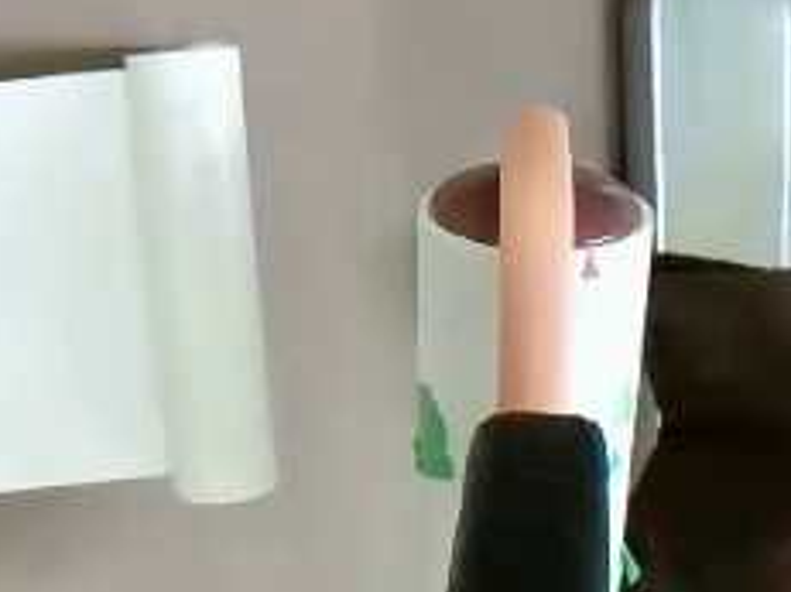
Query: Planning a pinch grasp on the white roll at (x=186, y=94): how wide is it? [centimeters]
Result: 2.5
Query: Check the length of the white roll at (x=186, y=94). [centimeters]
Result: 10.5
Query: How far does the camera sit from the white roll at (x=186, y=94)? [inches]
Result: 10.5
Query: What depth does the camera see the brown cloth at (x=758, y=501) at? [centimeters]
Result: 46.1
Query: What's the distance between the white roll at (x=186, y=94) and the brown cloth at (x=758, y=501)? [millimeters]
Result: 286
